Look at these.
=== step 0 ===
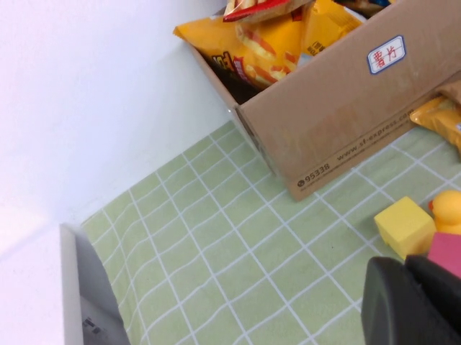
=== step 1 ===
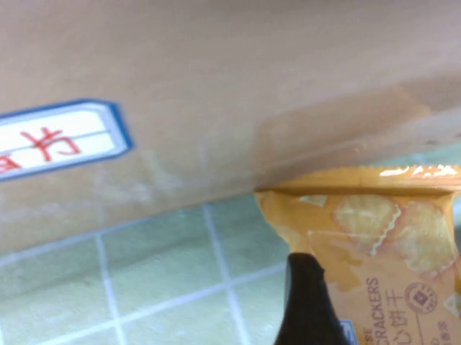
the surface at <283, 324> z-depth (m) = 0.080
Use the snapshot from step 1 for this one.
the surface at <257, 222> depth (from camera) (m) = 0.198
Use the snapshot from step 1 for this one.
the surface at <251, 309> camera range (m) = 0.188
